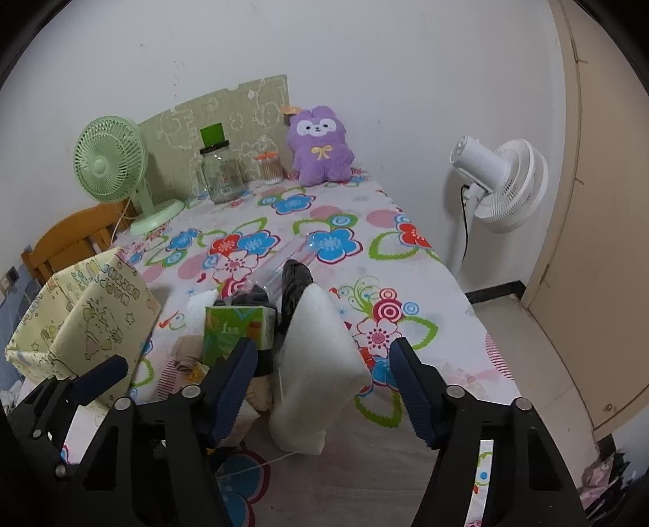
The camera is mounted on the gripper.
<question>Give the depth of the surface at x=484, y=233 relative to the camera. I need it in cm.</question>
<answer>About 83.9 centimetres</answer>
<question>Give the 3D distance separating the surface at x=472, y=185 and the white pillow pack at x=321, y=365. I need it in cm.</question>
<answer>About 65.4 centimetres</answer>
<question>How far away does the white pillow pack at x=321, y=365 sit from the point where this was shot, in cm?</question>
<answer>About 11.8 centimetres</answer>
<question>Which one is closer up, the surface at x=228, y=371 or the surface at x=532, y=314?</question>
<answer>The surface at x=228, y=371</answer>
